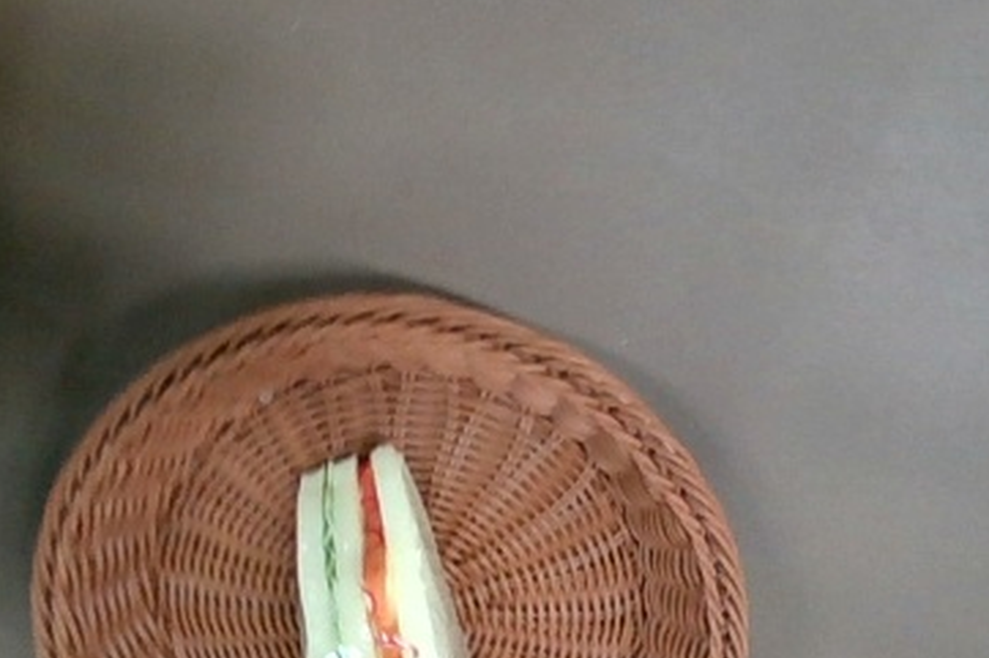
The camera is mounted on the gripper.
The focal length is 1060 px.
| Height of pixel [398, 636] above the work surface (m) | 0.086 |
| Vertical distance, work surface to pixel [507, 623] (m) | 0.020 |
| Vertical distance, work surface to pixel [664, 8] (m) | 0.000 |
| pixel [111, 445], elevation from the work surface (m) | 0.057 |
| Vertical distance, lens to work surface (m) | 0.439 |
